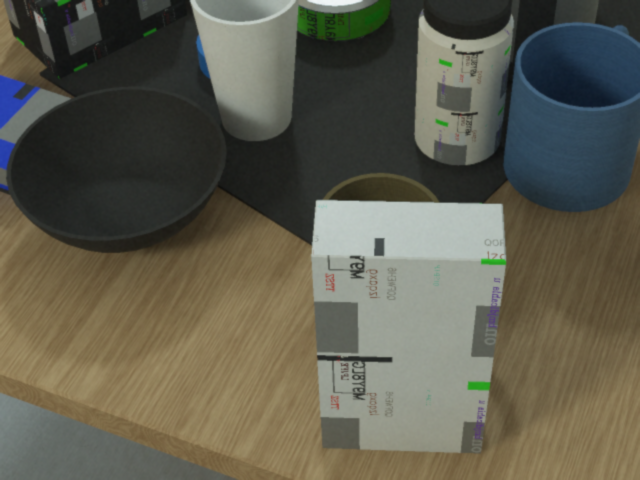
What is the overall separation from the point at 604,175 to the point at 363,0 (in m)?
0.243

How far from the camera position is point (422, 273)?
550 millimetres

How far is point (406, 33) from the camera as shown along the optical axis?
915 mm

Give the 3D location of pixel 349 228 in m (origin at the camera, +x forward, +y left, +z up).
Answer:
(0.556, -0.014, 0.005)

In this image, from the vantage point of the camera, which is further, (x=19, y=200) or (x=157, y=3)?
(x=157, y=3)

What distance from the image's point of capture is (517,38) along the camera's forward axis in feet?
2.741

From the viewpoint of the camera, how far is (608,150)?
0.744 meters

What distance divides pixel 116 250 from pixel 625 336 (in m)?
0.319

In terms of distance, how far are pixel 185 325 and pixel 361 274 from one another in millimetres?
211

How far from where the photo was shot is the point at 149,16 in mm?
913

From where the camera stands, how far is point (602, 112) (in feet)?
2.353

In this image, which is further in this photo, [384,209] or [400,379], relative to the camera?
[400,379]

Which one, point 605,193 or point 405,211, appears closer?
point 405,211

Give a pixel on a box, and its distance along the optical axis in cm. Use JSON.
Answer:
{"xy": [406, 322], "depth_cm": 57.8}

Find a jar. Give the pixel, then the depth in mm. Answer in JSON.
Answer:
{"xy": [462, 78], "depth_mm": 750}

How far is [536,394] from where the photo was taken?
27.18 inches

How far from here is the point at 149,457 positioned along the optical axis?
1.562m

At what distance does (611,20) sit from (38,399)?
52.3 cm

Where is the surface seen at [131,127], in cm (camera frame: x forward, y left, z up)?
(81.9, 13.2, 7.9)
